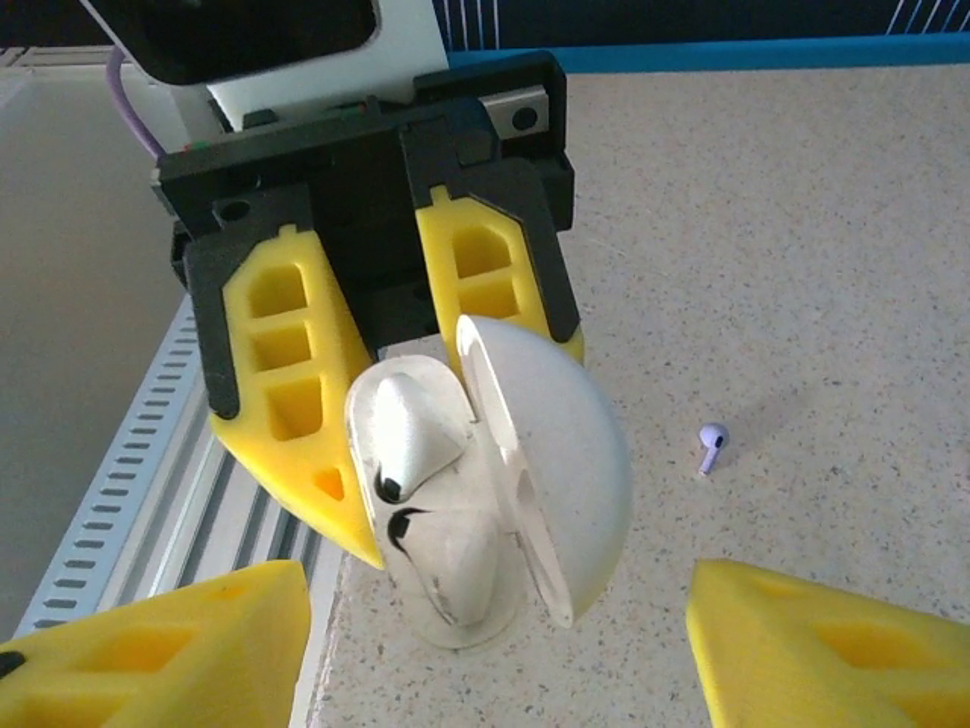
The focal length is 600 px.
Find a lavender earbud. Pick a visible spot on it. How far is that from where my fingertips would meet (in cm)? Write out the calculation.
Where the fingertips would meet: at (496, 590), depth: about 9.3 cm
Lavender earbud: at (711, 443), depth: about 34.5 cm
Forward = object depth - fingertip depth = 34.5 - 9.3 = 25.2 cm
Right of the fingertips: about 12.9 cm
Down from the fingertips: about 0.8 cm
Straight-line distance = sqrt(forward^2 + right^2 + down^2) = sqrt(25.2^2 + 12.9^2 + 0.8^2) = 28.3 cm
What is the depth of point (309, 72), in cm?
13.0
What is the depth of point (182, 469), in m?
0.372
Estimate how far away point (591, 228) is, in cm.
47.9
